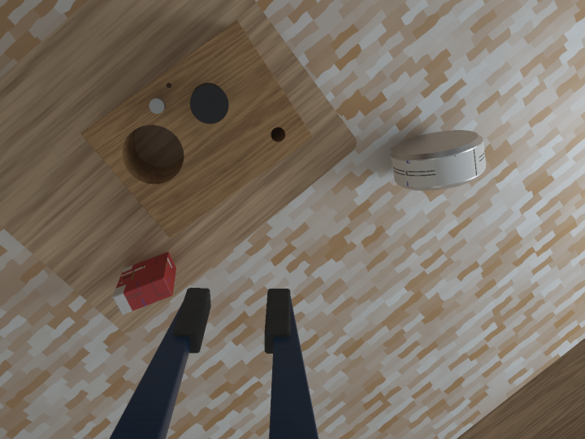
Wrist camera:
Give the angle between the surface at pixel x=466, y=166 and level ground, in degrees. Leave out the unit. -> 10
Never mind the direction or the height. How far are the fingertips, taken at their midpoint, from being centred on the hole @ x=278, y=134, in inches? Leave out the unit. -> 2.1
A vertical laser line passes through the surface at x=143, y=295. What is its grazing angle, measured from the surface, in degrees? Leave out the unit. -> 90
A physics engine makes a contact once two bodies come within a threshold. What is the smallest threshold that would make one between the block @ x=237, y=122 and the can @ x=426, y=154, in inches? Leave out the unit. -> 3.4
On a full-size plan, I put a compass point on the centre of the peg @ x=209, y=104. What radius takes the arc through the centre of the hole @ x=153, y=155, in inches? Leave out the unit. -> 2.5
